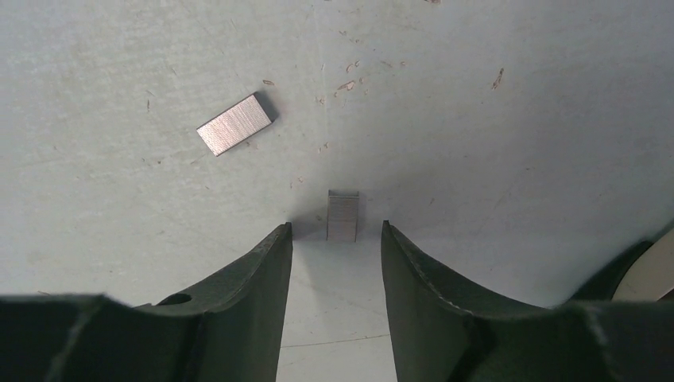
Check: the spot at pixel (129, 270) nearer than 30 cm to camera? Answer: yes
Is it the case that the spot at pixel (5, 172) lies farther from the camera than the spot at pixel (358, 33)? Answer: yes
What's the distance to the spot at pixel (548, 56) from the camera position? Reply in plain English. Answer: It's about 12.2 cm away.
How far into the scene is the spot at pixel (400, 115), counting from the camera? Reply in plain English. Answer: The camera is 13.1 cm from the spot at pixel (400, 115).
How far away from the viewer does the spot at pixel (343, 83) sit? Reply in plain English. Answer: Around 12.6 cm.
So how far is the spot at pixel (400, 115) from the spot at pixel (366, 232)? Reply in plain English. Answer: 5.3 cm
How far does the spot at pixel (548, 56) sit from the spot at pixel (5, 172)? Reply in plain English. Answer: Around 21.8 cm, point to point.
Distance of the spot at pixel (366, 232) from camera < 30 cm? Answer: yes
